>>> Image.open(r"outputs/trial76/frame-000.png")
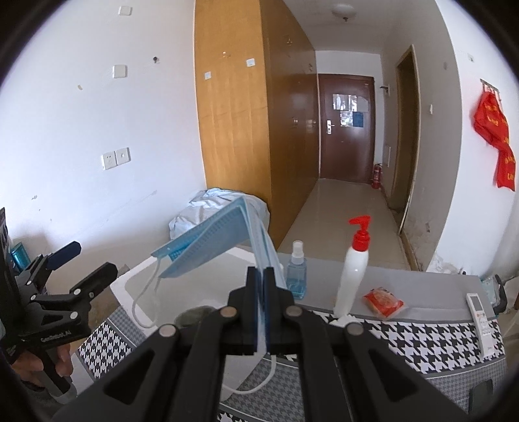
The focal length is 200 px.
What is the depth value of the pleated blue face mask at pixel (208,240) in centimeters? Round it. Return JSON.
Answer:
{"result_cm": 15}
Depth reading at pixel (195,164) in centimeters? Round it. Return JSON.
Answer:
{"result_cm": 147}
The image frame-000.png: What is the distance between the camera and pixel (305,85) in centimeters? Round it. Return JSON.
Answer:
{"result_cm": 201}
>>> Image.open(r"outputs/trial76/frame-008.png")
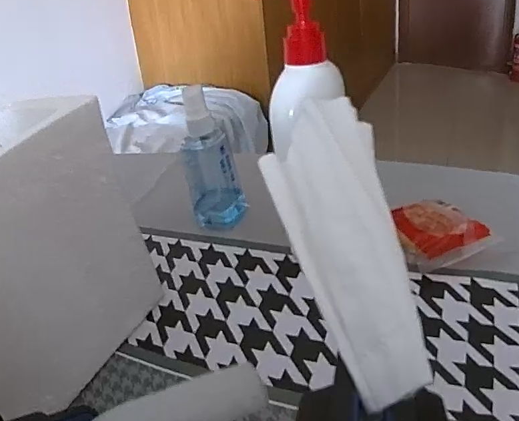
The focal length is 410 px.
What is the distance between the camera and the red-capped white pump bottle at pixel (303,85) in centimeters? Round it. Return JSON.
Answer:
{"result_cm": 29}
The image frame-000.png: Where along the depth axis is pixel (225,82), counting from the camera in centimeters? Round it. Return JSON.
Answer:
{"result_cm": 115}
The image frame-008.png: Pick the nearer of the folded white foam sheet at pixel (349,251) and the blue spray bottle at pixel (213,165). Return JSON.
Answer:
{"result": "folded white foam sheet"}
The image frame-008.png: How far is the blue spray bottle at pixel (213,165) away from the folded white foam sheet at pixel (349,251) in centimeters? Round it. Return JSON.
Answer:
{"result_cm": 29}
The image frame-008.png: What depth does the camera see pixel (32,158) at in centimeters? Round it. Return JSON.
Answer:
{"result_cm": 23}
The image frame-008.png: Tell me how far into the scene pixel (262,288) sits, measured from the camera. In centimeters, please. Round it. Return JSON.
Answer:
{"result_cm": 33}
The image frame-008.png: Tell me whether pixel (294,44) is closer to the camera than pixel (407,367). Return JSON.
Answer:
{"result": false}
